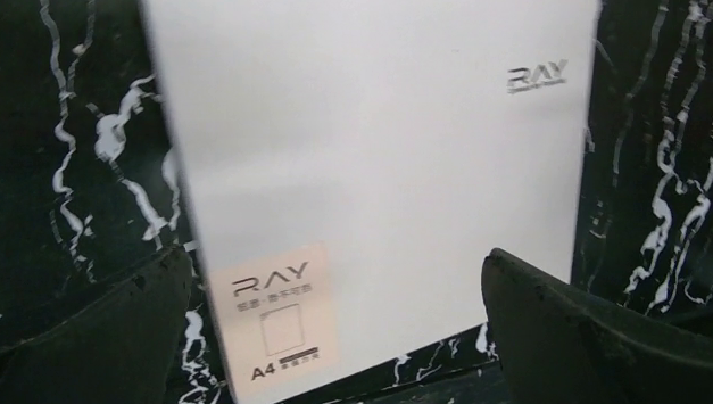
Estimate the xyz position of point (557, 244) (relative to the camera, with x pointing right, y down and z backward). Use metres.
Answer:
(0.135, 0.028, -0.333)

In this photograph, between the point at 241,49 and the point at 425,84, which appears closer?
the point at 241,49

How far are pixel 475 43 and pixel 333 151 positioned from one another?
0.093m

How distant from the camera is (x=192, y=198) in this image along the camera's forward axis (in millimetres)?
216

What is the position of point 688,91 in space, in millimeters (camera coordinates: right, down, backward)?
(226, -75, -338)

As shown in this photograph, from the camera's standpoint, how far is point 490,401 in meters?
0.384

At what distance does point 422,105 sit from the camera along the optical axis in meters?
0.250

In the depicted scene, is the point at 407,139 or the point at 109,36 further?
the point at 407,139

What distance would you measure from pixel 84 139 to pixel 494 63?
203 millimetres

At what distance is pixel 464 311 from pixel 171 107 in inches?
8.37

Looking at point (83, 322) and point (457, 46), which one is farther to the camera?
point (457, 46)

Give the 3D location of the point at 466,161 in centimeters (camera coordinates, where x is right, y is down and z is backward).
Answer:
(6.1, -2.3, -27.5)

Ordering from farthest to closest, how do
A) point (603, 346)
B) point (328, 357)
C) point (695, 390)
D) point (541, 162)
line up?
point (541, 162)
point (328, 357)
point (603, 346)
point (695, 390)

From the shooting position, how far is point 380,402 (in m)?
0.340

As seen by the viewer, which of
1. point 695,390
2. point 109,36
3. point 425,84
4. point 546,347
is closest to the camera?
point 695,390

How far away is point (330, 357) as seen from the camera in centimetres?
27.8

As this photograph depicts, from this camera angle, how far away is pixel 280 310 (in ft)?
0.830

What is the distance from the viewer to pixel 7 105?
19.2 cm

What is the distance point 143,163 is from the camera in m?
0.220

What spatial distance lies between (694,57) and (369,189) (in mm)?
247

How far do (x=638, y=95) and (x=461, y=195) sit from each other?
14.5cm

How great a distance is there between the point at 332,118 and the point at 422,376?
0.202 m

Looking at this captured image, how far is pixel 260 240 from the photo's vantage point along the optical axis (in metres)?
0.235
